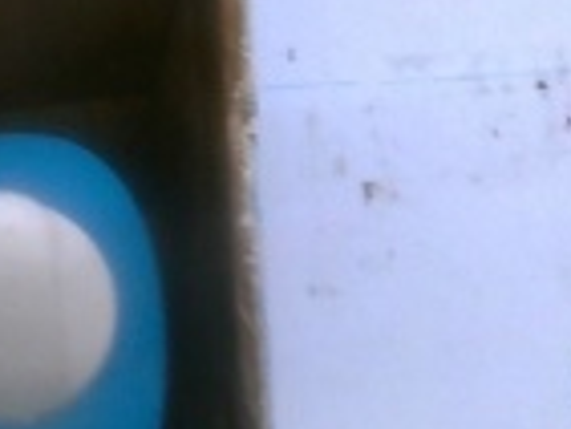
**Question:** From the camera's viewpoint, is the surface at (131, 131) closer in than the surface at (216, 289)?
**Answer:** no

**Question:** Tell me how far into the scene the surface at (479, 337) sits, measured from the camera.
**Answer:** 34.5 cm

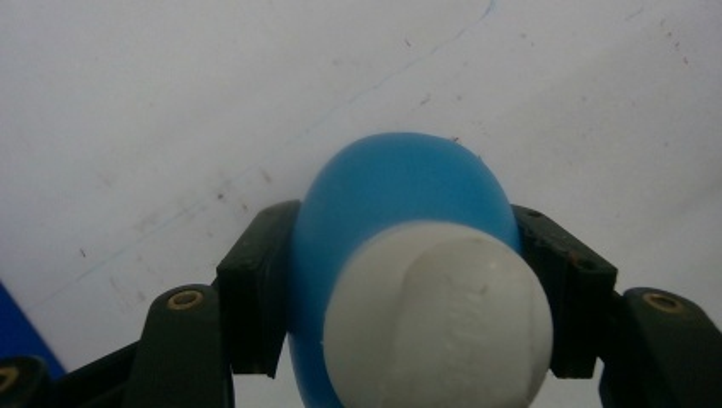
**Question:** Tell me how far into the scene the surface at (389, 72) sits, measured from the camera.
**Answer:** 23.9 cm

